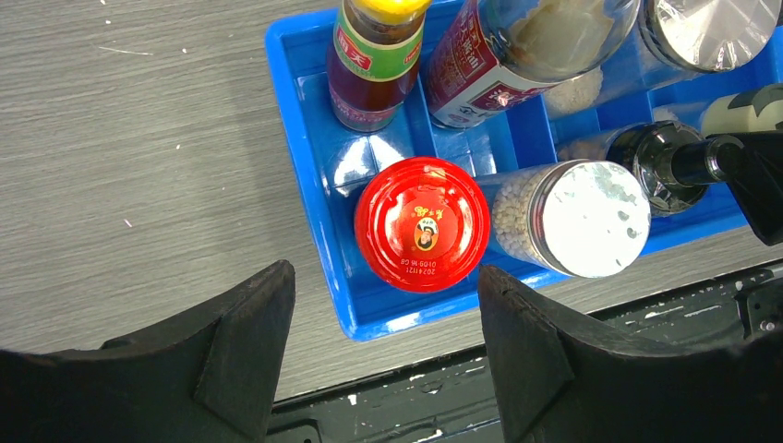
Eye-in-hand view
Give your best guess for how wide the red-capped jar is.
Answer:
roughly 65 millimetres
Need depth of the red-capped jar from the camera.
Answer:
roughly 190 millimetres
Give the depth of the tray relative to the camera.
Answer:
roughly 318 millimetres
